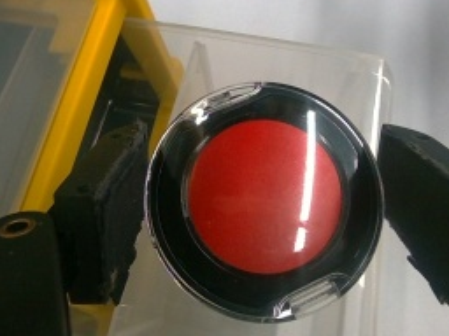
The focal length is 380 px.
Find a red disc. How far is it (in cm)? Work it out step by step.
Position in the image: (263, 182)
Endpoints: (264, 119), (264, 273)
Size in the image = 273 - 119 = 154 px
Real size ≈ 3.4 cm
Depth = focal length × real size / size in the image = 380 × 3.4 / 154 = 8.4 cm
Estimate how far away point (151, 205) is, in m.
0.083
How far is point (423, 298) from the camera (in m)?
0.203
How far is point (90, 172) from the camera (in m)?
0.075
